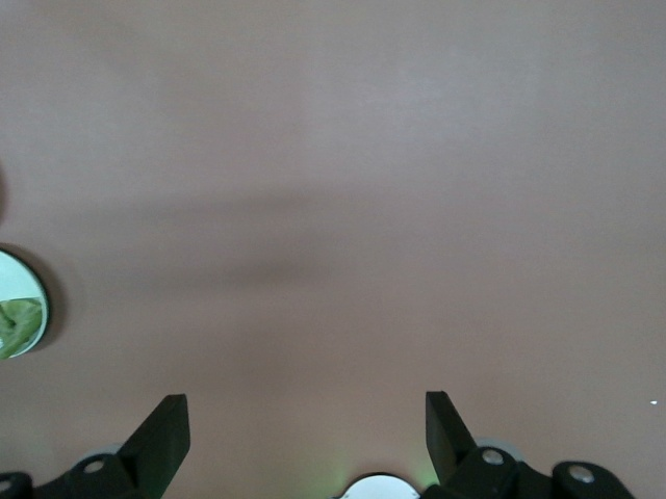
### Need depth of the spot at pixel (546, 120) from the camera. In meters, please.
Somewhere near 0.576 meters.

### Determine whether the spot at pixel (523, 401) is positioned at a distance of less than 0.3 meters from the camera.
no

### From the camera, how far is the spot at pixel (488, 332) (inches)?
The spot at pixel (488, 332) sits about 26.3 inches away.

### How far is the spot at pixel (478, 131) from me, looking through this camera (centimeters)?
The camera is 58.5 centimeters from the spot at pixel (478, 131).

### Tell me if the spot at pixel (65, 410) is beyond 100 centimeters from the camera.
no

